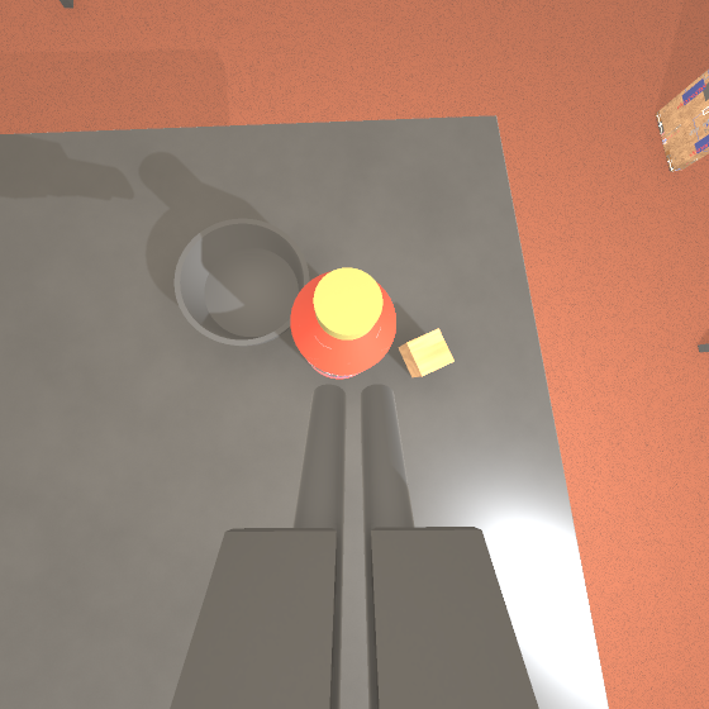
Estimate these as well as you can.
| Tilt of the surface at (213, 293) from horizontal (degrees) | 0° |
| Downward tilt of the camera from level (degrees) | 82° |
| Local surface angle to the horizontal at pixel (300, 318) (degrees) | 56° |
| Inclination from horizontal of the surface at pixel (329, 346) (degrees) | 56° |
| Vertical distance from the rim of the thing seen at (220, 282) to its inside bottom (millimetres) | 26 millimeters |
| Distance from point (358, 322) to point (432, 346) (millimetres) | 118 millimeters |
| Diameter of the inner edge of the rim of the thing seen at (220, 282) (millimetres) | 89 millimeters |
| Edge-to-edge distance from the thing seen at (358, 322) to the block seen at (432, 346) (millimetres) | 21 millimeters |
